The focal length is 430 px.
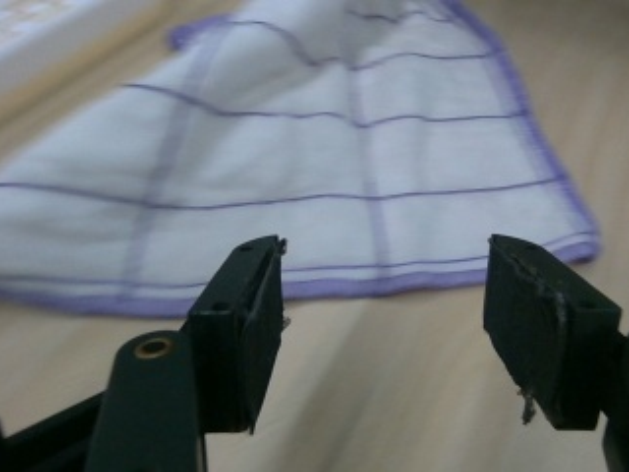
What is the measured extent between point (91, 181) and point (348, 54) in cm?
15.0

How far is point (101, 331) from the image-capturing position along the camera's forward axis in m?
0.152

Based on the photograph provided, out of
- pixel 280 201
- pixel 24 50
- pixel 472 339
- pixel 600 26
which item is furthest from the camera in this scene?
pixel 600 26

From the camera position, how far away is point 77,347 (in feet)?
0.489

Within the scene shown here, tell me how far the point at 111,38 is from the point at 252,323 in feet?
0.722

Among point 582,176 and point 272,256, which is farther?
point 582,176

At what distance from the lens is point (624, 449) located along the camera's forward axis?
59mm

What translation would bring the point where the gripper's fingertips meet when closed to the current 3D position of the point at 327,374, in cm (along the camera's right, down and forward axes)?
(-1.6, 4.0, 3.0)

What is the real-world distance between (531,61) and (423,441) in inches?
8.65

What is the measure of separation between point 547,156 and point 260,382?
177 mm

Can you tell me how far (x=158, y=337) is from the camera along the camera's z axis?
0.071m

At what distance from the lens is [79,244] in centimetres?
17.1

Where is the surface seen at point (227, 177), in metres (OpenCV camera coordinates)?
(-0.037, -0.025, 0.189)

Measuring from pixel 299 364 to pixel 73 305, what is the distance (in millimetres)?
83

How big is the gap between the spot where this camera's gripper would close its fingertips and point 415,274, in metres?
0.053

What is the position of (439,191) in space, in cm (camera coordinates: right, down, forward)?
(5.5, -1.9, 18.3)

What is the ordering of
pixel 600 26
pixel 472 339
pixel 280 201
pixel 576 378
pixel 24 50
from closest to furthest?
pixel 576 378 < pixel 472 339 < pixel 280 201 < pixel 24 50 < pixel 600 26

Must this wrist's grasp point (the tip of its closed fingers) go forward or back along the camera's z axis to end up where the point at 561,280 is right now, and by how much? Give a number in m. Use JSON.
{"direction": "back", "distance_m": 0.038}

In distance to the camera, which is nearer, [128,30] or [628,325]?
[628,325]

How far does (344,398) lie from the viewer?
137mm

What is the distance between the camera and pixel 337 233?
172mm

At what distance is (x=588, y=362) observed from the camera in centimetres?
6.6

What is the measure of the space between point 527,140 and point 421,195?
0.066 meters

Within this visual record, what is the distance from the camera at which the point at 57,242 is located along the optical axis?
0.172 metres

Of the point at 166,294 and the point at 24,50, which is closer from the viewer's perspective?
the point at 166,294

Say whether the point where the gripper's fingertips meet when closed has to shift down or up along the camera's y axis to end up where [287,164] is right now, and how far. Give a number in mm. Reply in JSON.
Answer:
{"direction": "up", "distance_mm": 39}

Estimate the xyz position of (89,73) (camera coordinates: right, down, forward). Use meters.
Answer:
(-0.116, -0.084, 0.230)
